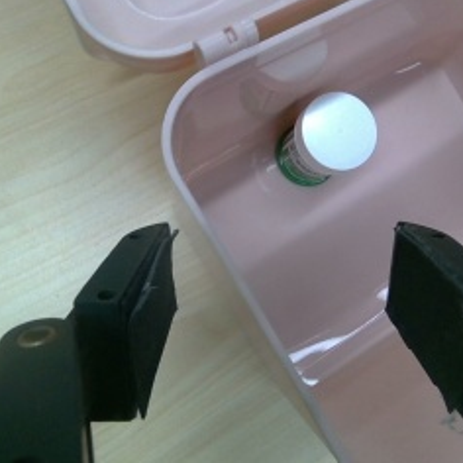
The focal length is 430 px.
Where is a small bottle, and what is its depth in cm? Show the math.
Pixel: (326, 146)
Edges: (301, 115), (353, 168)
Apparent size = sqrt((353 - 301)**2 + (168 - 115)**2) = 74 px
Actual size ~ 3.7 cm
Depth = focal length * actual size / apparent size = 430 * 3.7 / 74 = 21.5 cm
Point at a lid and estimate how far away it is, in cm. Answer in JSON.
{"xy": [154, 30], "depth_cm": 14.8}
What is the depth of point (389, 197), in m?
0.27
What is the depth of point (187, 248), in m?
0.25
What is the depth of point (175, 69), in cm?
14.2
